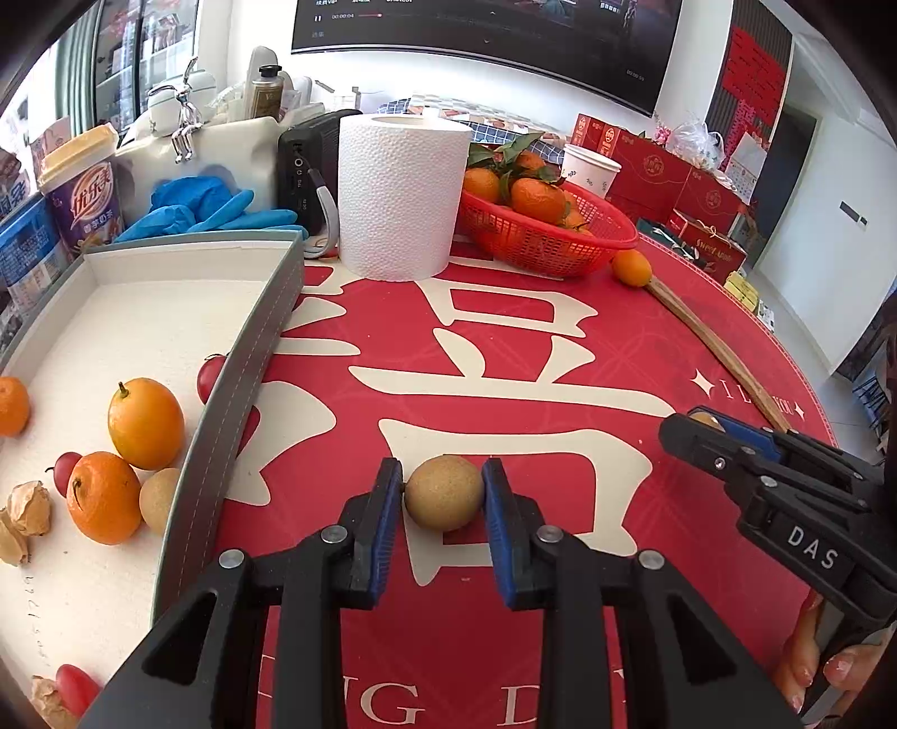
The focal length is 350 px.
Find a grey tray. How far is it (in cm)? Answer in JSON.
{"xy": [247, 359], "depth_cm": 12.4}
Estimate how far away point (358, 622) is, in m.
0.092
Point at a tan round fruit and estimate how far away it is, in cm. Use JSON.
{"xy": [444, 492], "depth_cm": 10.1}
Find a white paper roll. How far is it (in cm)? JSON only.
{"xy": [401, 197], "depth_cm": 16.7}
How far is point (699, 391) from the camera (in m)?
0.192
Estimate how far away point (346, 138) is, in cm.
14.9
